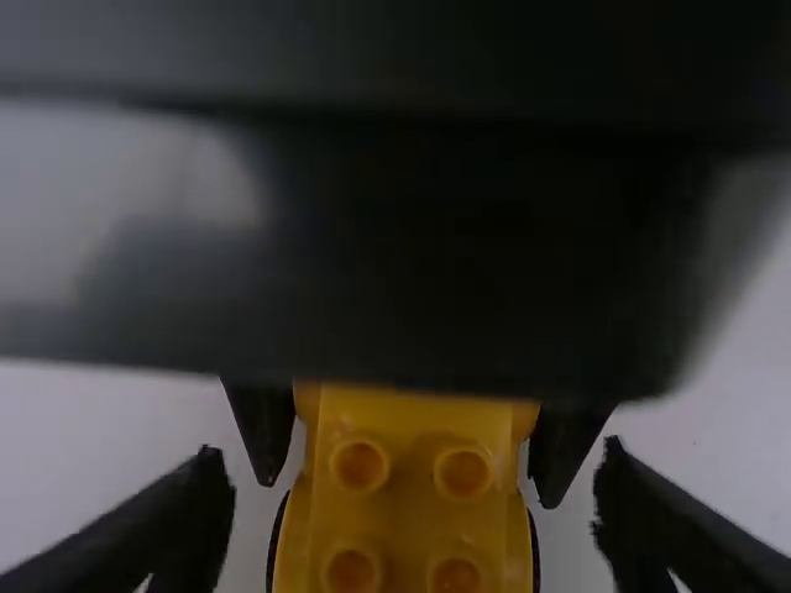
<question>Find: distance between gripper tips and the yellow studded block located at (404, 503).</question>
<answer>That's about 0.3 in.</answer>
